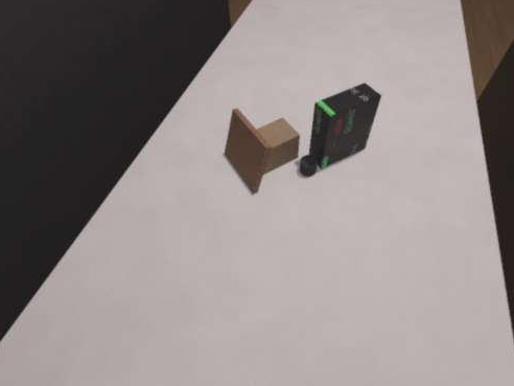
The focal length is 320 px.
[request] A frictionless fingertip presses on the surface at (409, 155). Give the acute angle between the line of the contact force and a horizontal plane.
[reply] 90°
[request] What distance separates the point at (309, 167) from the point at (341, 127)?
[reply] 3 in
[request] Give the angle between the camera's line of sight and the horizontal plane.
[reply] 55°
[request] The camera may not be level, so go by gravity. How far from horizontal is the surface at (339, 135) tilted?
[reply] 90°
